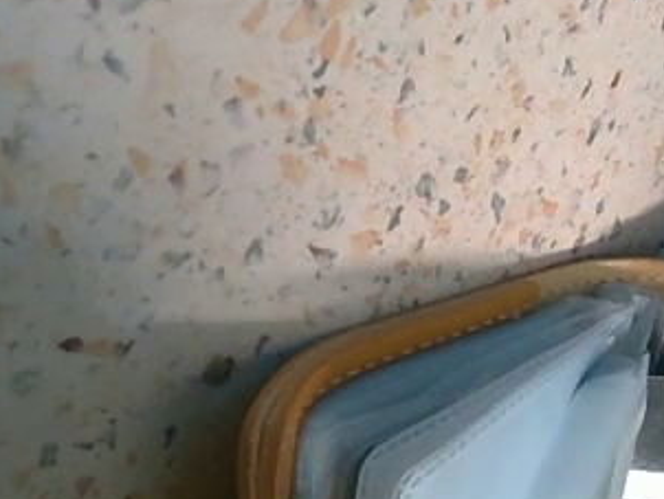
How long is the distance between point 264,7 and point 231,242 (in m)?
0.020

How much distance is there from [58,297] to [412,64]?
0.042 meters

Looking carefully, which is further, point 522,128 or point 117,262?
point 522,128

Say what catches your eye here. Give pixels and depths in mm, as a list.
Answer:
- card holder (436,350): 99 mm

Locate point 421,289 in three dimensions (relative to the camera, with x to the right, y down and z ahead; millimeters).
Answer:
(10, 5, 100)

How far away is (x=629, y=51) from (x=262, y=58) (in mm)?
61

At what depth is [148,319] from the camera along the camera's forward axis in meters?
0.073

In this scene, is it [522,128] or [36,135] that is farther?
[522,128]

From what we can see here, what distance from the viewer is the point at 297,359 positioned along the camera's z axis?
86 millimetres

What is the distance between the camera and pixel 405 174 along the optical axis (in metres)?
0.091

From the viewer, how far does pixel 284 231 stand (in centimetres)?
8.1

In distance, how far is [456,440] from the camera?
9.1cm

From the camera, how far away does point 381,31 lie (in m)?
0.081

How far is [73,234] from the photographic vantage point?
0.214ft

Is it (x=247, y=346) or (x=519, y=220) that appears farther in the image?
(x=519, y=220)

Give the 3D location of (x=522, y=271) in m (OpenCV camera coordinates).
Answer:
(0.025, 0.003, 0.115)

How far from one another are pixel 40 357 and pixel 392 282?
1.67 inches

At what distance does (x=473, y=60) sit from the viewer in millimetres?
92
